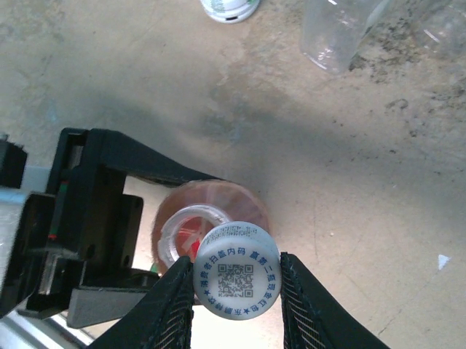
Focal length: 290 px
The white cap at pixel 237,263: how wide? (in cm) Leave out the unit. 2.7
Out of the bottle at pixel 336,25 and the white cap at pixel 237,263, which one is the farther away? bottle
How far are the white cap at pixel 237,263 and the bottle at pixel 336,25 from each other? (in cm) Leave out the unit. 22.1
